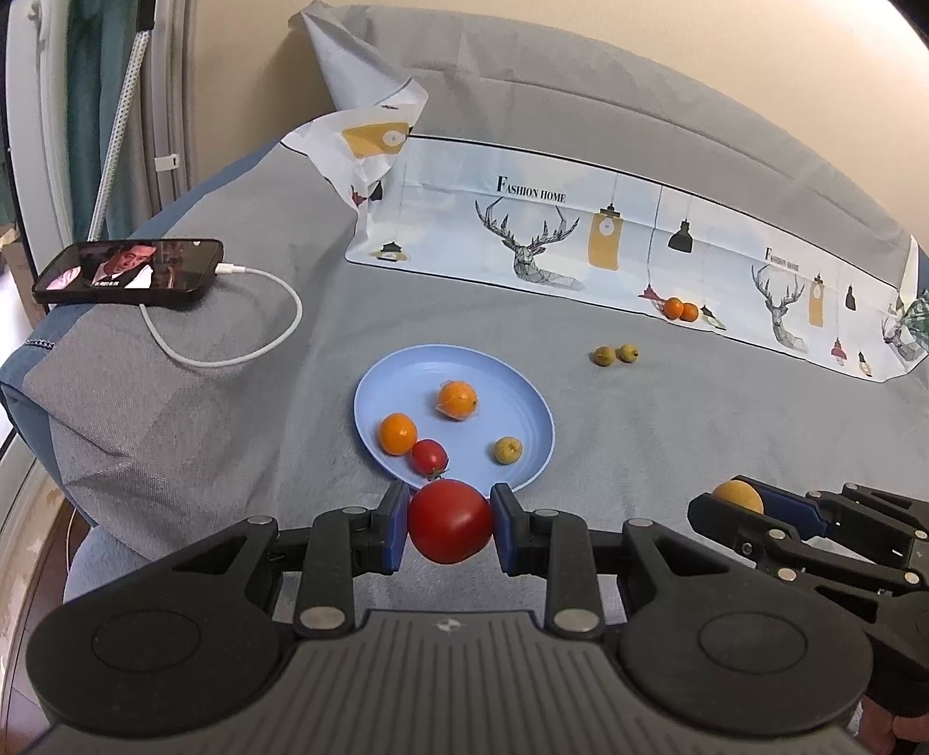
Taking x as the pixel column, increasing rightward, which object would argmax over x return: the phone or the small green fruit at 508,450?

the small green fruit

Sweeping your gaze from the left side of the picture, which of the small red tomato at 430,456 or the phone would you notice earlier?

the phone

